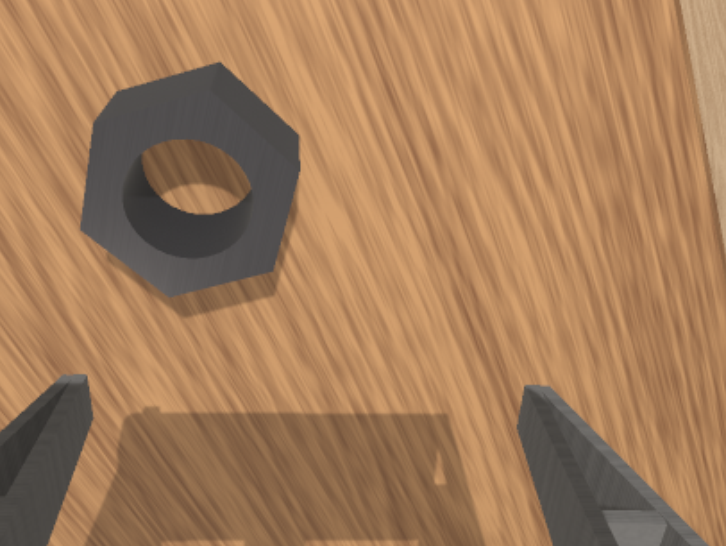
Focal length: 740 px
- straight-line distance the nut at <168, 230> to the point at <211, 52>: 3.7 centimetres
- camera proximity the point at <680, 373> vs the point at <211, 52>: the point at <211, 52>
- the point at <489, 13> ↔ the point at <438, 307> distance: 6.8 centimetres
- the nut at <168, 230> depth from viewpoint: 15.2 centimetres
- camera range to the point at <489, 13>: 14.7 centimetres
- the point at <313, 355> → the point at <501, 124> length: 7.1 centimetres
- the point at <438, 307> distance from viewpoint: 18.0 centimetres
